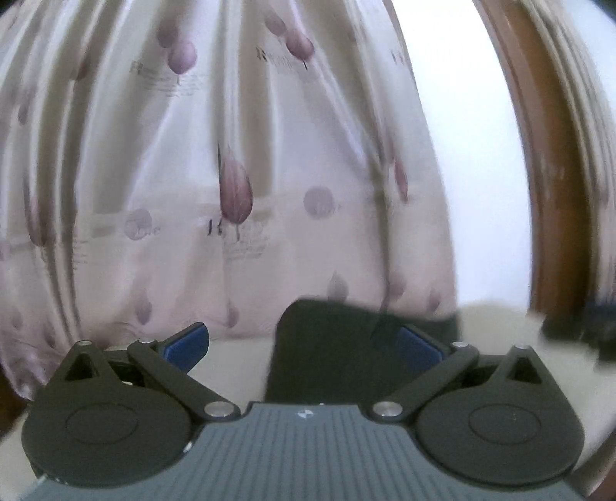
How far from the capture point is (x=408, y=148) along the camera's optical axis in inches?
27.34

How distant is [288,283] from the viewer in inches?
27.17

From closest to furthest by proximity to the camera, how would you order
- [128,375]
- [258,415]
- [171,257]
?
[258,415]
[128,375]
[171,257]

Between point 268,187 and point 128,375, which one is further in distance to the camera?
point 268,187

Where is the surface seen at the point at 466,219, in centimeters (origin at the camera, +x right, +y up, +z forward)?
(49.4, 11.8, 76.9)

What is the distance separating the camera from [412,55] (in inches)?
28.42

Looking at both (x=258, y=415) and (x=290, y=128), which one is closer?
(x=258, y=415)

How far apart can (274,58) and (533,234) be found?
105.7 centimetres

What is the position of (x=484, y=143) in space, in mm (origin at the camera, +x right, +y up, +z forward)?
(603, 385, 770)

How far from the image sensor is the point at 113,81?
0.50 meters

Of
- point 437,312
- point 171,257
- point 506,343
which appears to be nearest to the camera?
point 506,343

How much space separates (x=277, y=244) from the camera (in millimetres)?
660

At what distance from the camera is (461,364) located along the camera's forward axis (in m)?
0.08

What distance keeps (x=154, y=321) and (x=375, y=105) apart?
788 millimetres

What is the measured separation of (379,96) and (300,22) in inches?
14.55

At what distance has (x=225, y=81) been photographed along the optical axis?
0.55m

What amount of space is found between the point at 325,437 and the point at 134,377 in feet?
0.23

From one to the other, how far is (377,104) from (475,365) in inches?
27.30

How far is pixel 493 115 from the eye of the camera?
771 mm

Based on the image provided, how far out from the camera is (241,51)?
1.857 feet

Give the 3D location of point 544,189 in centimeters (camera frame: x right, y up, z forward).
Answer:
(91.8, 26.1, 78.1)

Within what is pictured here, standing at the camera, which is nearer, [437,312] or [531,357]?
[531,357]

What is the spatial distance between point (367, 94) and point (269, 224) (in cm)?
40.9
